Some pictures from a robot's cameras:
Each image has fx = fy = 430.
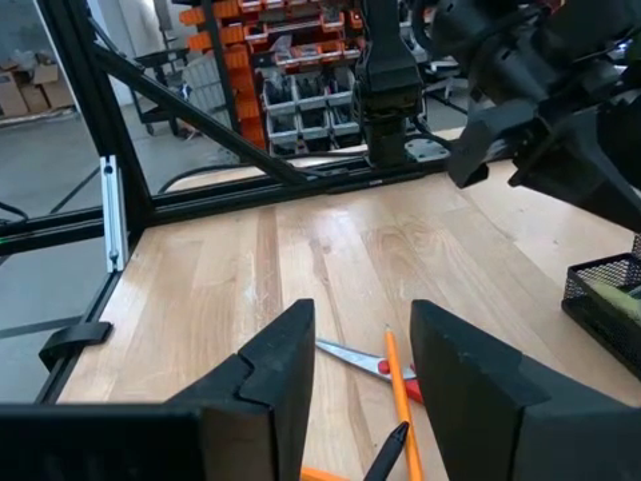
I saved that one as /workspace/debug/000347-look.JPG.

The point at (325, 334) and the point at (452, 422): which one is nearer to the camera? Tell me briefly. the point at (452, 422)
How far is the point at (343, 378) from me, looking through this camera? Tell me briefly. Looks like 12.3 inches.
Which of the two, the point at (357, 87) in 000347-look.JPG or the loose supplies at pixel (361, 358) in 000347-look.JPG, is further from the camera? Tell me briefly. The point at (357, 87) in 000347-look.JPG is deeper.
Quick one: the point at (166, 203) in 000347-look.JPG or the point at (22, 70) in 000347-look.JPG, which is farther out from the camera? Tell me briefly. It's the point at (22, 70) in 000347-look.JPG.
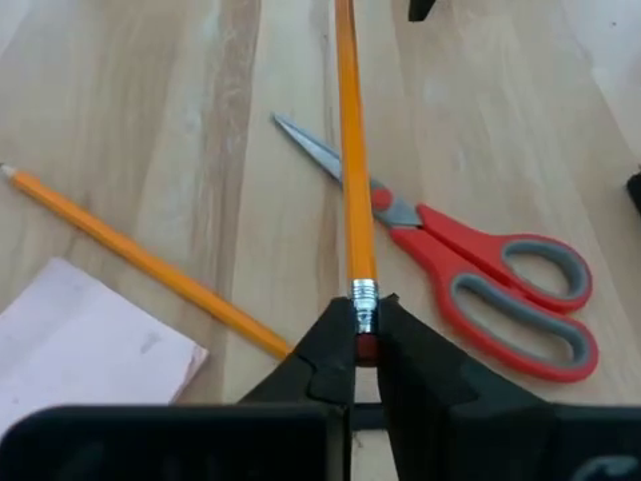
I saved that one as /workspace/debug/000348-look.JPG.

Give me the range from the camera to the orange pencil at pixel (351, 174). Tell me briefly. Around 4.9 inches.
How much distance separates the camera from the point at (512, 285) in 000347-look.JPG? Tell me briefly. Close to 14.8 inches.
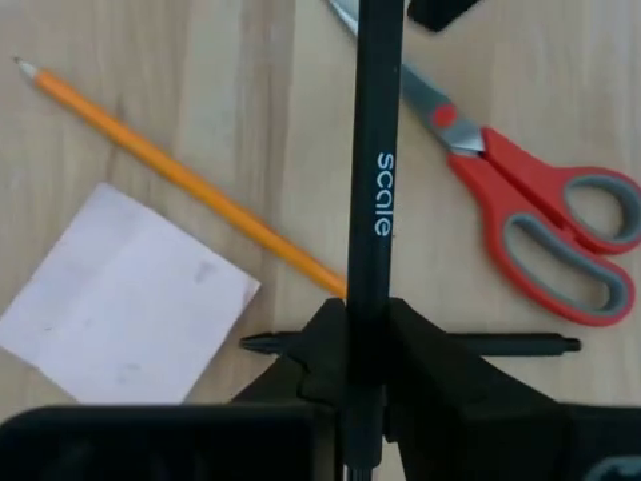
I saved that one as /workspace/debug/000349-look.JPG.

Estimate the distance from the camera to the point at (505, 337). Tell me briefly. 7.3 inches or so.
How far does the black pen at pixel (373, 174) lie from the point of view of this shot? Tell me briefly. The black pen at pixel (373, 174) sits about 3.7 inches away.
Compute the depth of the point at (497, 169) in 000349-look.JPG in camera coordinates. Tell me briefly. About 7.5 inches from the camera.
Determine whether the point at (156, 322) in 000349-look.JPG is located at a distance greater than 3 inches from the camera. yes
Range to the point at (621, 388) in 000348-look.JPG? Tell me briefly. Approximately 7.3 inches.
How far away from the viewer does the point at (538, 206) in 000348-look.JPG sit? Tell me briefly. The camera is 9.2 inches from the point at (538, 206) in 000348-look.JPG.
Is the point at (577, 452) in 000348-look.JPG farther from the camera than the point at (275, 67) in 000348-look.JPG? no
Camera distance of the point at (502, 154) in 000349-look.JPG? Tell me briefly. Its depth is about 7.5 inches.
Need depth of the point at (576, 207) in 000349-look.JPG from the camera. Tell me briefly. 7.9 inches, roughly.
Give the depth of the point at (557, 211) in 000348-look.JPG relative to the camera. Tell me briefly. It's 9.2 inches away.
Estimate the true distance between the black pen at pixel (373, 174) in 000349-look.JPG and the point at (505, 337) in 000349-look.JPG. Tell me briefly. Best guess: 5.0 inches.
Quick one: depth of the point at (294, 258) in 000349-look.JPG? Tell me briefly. About 7.0 inches.
